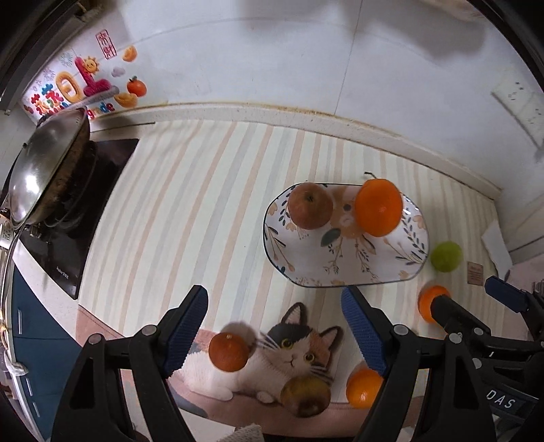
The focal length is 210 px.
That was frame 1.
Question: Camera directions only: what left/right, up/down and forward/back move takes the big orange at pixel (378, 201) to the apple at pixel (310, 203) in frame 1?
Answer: 9.2 centimeters left; 0.4 centimeters down; 1.2 centimeters forward

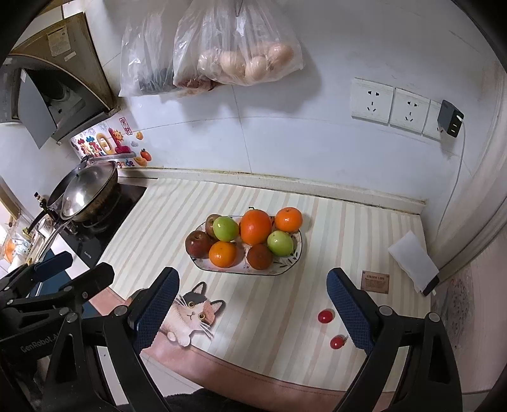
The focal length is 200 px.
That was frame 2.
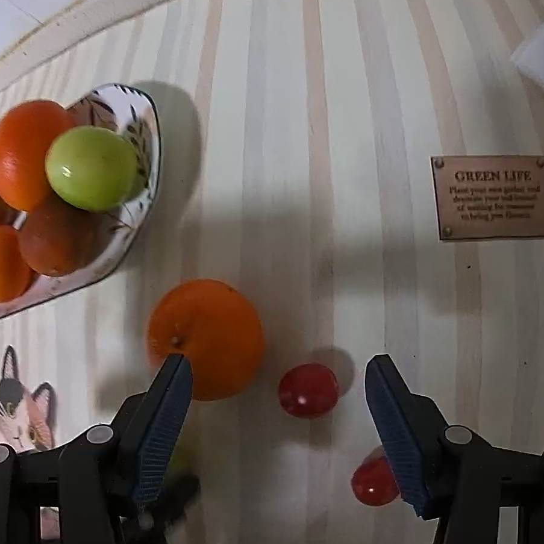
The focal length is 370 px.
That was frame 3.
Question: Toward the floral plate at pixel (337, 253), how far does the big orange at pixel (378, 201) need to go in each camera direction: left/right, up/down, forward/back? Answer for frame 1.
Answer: 4.4 centimeters left; 7.3 centimeters down; 5.1 centimeters forward

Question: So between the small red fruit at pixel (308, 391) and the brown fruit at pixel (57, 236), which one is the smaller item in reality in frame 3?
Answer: the small red fruit

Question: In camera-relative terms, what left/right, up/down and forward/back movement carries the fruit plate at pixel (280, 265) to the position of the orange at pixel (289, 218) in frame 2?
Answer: 1.7 centimeters right; 10.6 centimeters up; 0.1 centimeters back

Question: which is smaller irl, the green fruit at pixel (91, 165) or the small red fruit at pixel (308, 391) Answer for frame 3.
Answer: the small red fruit

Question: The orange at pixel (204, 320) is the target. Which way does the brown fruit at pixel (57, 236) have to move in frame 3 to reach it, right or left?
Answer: right

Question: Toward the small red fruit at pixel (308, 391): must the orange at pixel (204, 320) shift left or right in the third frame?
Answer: right

